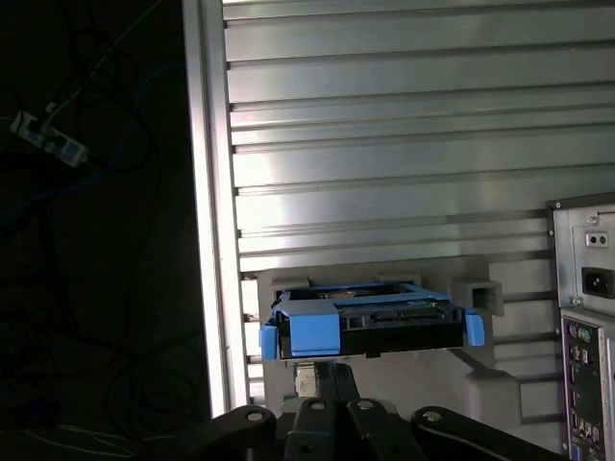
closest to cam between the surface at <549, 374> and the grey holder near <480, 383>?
grey holder near <480, 383>
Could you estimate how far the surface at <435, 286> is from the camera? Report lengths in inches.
14.0
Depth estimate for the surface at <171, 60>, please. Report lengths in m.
1.174
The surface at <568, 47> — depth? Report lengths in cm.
36.3
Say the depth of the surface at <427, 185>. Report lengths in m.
0.360
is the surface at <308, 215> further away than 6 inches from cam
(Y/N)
Y.
